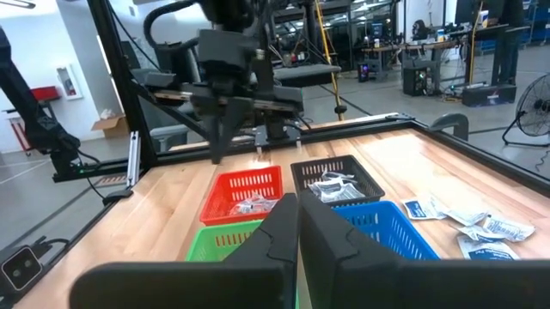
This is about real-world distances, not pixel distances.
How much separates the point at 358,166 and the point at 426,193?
0.11m

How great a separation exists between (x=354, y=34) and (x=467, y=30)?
5.035 feet

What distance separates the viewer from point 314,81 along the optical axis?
4.012ft

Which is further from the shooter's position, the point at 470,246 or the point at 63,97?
the point at 63,97

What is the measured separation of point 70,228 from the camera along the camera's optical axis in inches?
21.12

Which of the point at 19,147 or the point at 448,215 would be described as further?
the point at 19,147

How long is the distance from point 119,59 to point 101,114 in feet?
15.72

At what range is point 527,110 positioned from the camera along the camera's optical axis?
2457 mm

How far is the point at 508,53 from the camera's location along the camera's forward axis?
3.46m

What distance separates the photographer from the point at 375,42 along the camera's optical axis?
4.38 metres

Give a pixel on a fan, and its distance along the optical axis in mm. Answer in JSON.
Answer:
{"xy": [533, 106], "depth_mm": 2434}

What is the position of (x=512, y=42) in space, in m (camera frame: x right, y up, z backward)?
(2.953, 1.397, -3.404)

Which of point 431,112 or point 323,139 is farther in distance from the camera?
point 431,112

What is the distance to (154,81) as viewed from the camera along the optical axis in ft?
1.03

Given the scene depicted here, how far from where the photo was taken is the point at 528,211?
362 millimetres

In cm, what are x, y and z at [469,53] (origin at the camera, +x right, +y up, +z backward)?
(250.4, 130.1, -351.5)

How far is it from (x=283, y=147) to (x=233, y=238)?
443 mm

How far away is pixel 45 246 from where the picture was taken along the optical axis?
43.3cm

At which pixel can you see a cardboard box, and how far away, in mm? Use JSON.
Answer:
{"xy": [107, 128], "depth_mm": 4679}
